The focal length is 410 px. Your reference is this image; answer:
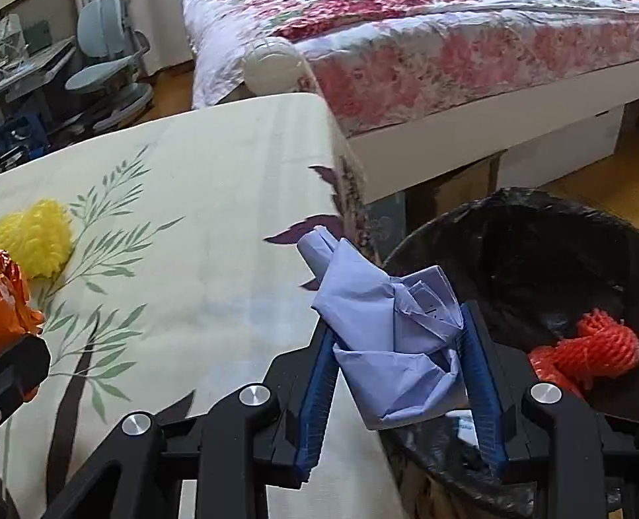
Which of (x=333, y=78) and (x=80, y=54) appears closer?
(x=333, y=78)

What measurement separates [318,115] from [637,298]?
33.8 centimetres

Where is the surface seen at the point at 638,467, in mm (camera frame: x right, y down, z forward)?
(57, 42, 52)

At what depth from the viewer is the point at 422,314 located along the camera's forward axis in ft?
0.352

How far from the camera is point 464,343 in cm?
10.1

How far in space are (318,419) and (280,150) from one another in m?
0.266

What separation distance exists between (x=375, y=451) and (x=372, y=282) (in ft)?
0.282

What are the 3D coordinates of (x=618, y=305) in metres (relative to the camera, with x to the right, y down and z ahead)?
(0.267, 0.050, 0.295)

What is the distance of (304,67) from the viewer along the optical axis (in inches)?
23.46

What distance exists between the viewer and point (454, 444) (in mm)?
209

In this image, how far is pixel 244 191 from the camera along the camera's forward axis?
28.6 cm

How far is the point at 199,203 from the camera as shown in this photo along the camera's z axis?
284mm

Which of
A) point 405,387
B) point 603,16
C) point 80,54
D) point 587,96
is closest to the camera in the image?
point 405,387

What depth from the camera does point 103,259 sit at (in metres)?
0.257

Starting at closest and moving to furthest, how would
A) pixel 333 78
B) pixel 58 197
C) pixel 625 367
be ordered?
pixel 625 367 < pixel 58 197 < pixel 333 78

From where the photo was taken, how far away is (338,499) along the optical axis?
0.142 m

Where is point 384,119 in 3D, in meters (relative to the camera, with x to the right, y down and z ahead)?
(0.121, -0.269, 0.743)

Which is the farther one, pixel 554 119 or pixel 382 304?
pixel 554 119

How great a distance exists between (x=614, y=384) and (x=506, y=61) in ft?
2.471

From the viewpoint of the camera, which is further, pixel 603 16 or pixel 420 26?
pixel 603 16

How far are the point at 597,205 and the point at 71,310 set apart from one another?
1348mm

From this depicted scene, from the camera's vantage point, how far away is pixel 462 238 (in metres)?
0.335

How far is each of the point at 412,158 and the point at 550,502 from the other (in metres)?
0.847
